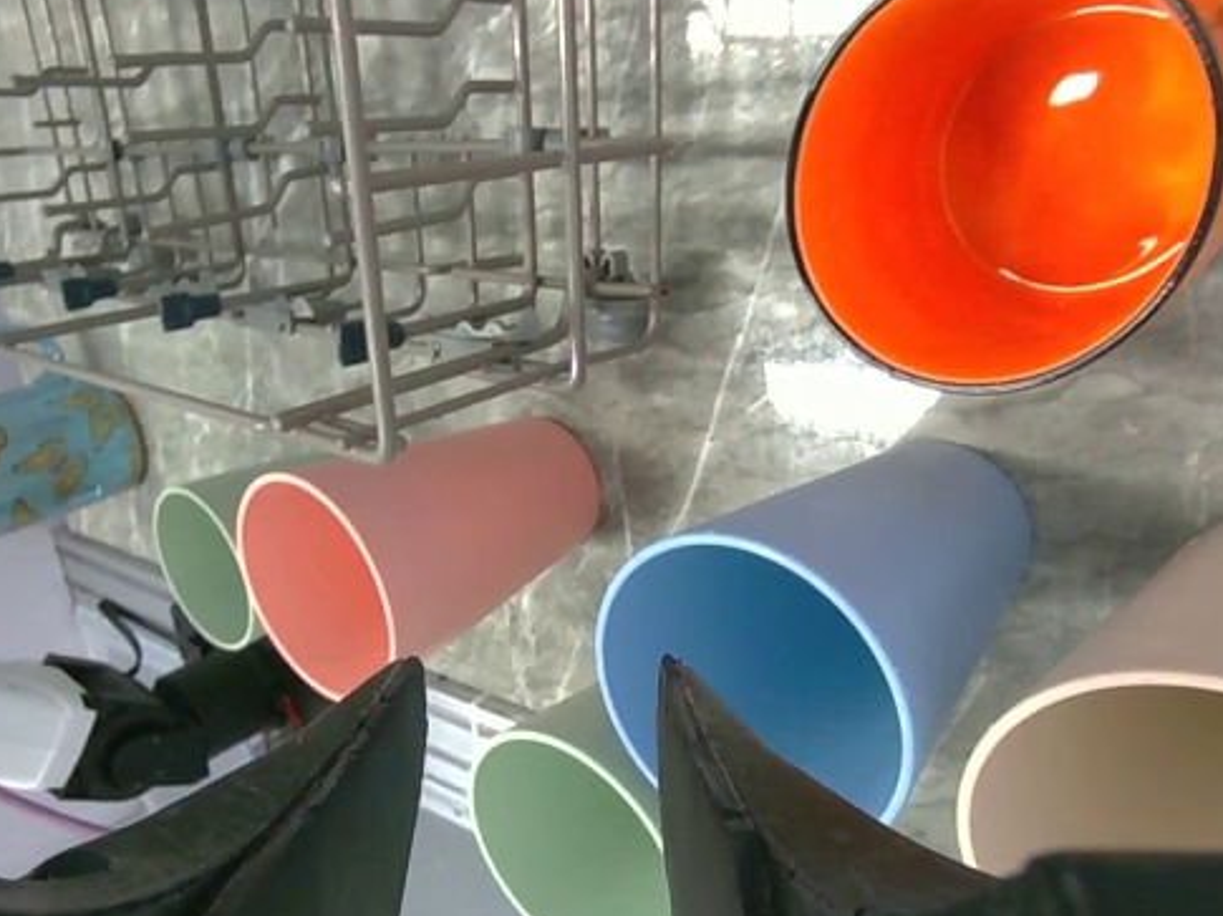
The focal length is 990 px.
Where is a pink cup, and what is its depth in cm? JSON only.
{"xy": [376, 563], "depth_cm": 31.8}
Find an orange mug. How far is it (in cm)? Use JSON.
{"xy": [1032, 142], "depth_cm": 26.2}
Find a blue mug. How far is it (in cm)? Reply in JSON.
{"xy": [16, 458], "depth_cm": 60.9}
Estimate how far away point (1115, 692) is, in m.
0.248
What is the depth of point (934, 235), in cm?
26.9
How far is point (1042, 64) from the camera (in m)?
0.254
